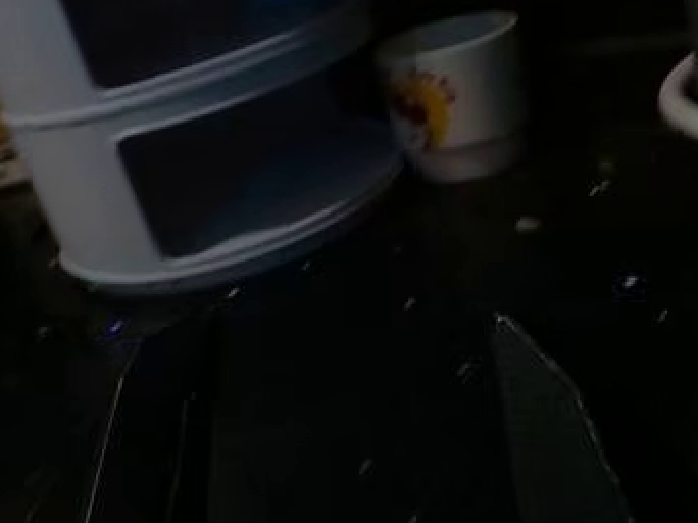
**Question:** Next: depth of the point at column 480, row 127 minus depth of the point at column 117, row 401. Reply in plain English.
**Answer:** 42 cm farther.

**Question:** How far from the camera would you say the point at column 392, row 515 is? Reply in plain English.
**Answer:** Its depth is about 28 cm.

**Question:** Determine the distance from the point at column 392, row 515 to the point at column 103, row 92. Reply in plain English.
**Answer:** About 27 cm, straight-line.

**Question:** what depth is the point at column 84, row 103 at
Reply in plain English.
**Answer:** Estimated at 43 cm.

